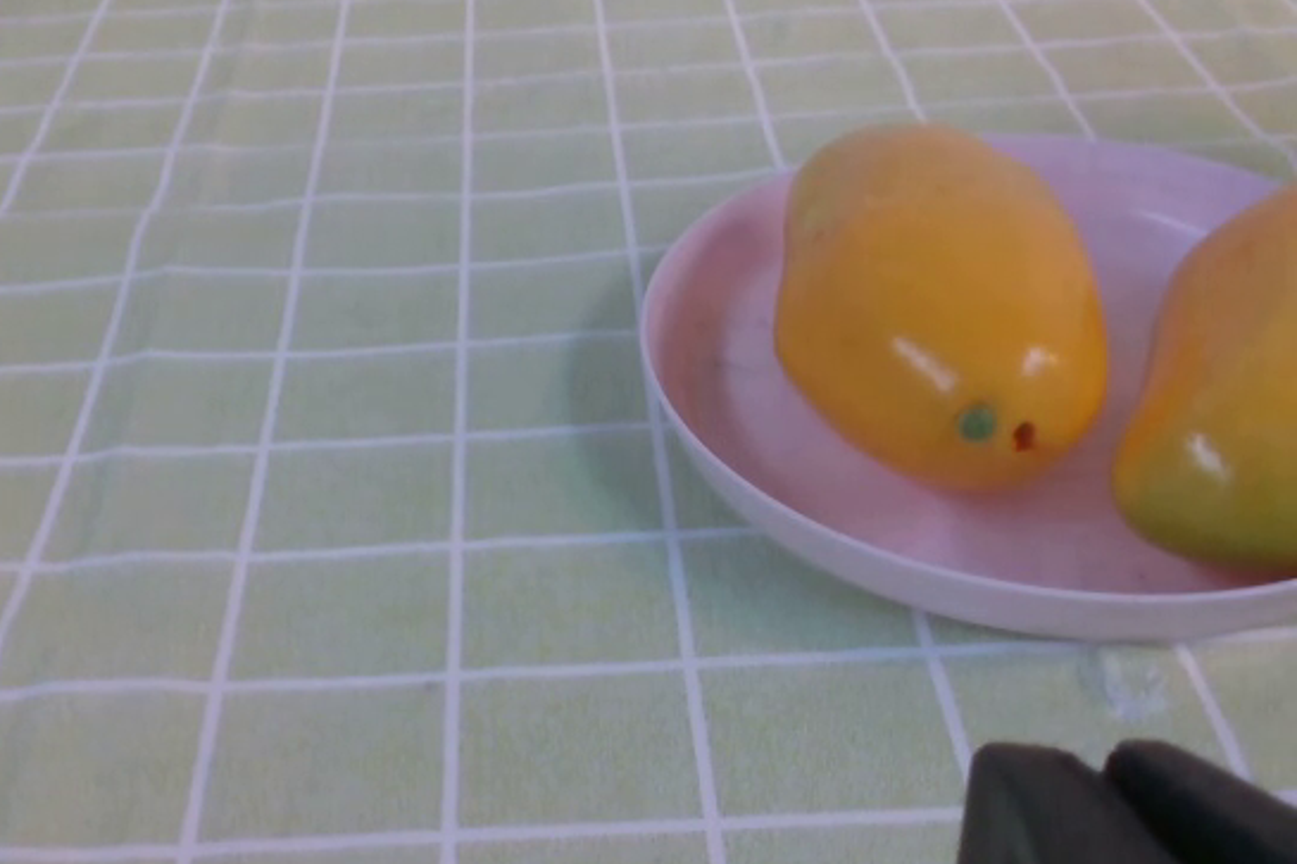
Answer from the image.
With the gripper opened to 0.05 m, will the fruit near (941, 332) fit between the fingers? no
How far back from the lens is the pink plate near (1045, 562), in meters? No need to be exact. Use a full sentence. In this image, the depth of the pink plate near (1045, 562) is roughly 0.31 m.
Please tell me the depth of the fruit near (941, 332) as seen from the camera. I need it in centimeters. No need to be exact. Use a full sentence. From the lens, the fruit near (941, 332) is about 29 cm away.
